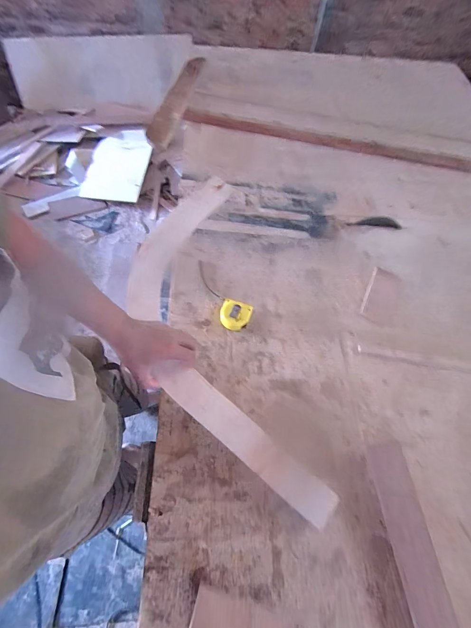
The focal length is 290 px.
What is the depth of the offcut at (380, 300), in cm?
72.9
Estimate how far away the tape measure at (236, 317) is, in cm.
66.9
